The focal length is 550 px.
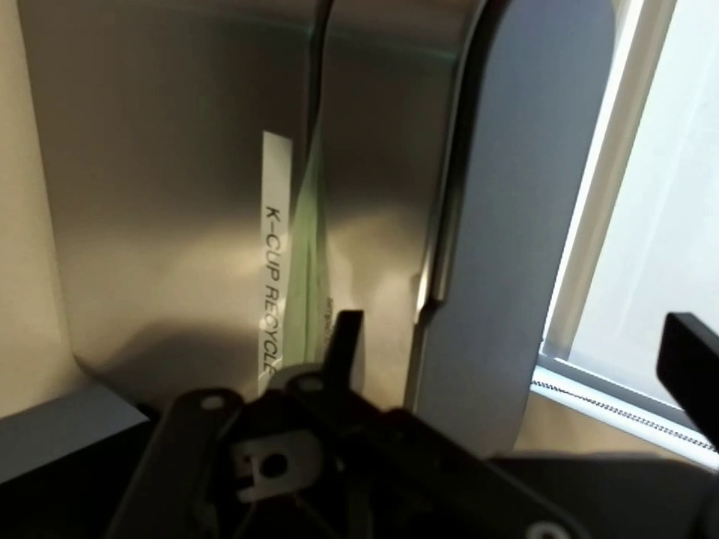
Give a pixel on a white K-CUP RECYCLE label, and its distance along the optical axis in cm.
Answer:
[275,254], 19.8 cm

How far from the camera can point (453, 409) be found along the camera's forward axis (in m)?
0.198

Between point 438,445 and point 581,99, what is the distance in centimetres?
16.1

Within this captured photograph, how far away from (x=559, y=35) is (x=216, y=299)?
0.518 ft

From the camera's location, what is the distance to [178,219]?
0.227 m

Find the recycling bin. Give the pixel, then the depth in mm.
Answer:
[164, 187], 227 mm

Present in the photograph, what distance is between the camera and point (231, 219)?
20.7cm

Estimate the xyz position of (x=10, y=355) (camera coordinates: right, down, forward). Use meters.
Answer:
(-0.178, 0.044, 0.298)

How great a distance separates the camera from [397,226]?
162 mm

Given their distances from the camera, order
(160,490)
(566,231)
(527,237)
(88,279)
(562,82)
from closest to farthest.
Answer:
1. (160,490)
2. (562,82)
3. (527,237)
4. (566,231)
5. (88,279)

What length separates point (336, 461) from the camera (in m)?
0.099

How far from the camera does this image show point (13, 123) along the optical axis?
0.870ft

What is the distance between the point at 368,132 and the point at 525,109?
4.9cm

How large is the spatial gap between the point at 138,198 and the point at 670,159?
2.223 feet

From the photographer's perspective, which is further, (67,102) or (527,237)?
(67,102)

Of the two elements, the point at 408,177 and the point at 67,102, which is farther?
the point at 67,102

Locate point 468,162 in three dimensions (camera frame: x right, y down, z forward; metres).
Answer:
(0.030, -0.029, 0.149)

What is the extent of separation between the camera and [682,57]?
661mm

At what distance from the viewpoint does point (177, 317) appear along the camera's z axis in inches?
9.74
